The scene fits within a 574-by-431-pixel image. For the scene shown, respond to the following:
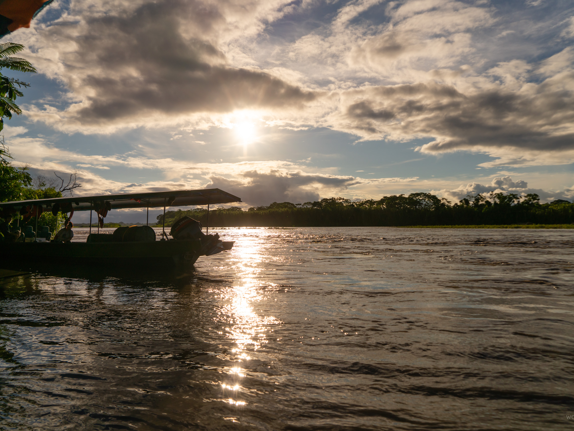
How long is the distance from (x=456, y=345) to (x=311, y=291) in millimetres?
4489

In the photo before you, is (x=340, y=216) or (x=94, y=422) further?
(x=340, y=216)

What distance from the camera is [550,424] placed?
290 centimetres

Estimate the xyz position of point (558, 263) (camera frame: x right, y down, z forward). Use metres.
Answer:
(10.39, 1.82, 13.56)

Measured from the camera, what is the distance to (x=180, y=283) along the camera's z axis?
433 inches

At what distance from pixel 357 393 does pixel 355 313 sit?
129 inches

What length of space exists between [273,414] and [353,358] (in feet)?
5.18

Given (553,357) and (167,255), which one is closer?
(553,357)

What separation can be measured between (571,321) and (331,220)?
6547cm

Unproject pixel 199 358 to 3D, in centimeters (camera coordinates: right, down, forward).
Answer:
(-109, 177, 447)

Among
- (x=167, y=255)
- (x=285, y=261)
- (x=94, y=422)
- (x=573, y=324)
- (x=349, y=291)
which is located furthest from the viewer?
(x=285, y=261)

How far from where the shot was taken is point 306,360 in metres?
4.38

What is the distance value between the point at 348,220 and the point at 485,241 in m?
44.4

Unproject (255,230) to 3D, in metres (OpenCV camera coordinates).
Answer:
(-5.62, 2.76, 65.08)

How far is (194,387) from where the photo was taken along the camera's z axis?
12.0ft

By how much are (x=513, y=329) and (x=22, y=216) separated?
2248cm

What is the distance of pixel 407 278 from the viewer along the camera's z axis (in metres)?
10.7

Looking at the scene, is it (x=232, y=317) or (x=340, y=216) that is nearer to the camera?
(x=232, y=317)

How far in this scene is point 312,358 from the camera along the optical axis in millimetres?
4450

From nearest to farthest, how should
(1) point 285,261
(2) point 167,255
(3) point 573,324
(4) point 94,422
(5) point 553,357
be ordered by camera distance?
(4) point 94,422, (5) point 553,357, (3) point 573,324, (2) point 167,255, (1) point 285,261

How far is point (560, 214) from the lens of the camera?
56.0 metres

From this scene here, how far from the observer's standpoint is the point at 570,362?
4.17 meters

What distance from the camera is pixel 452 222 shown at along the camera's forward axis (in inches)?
2539
